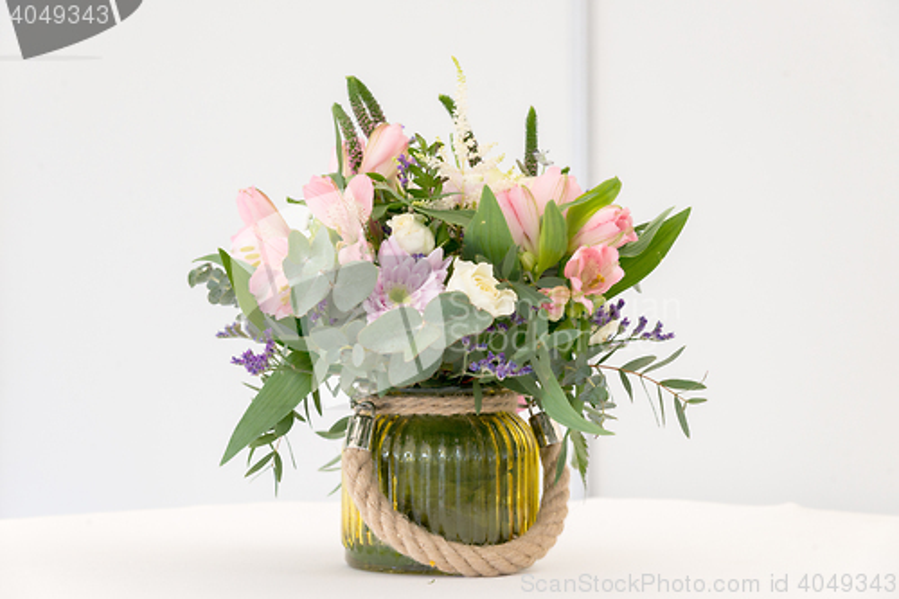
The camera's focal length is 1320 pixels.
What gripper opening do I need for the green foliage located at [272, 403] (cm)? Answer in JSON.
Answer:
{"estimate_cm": 2.0}
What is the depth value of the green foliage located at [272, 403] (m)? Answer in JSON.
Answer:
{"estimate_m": 0.748}
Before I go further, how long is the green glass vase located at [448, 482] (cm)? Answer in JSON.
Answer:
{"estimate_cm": 12.1}
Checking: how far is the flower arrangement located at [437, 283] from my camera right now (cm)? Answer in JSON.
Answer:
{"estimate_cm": 72.4}
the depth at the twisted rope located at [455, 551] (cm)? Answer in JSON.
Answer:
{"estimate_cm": 74.7}
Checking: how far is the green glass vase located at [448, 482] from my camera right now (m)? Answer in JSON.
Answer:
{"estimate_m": 0.755}
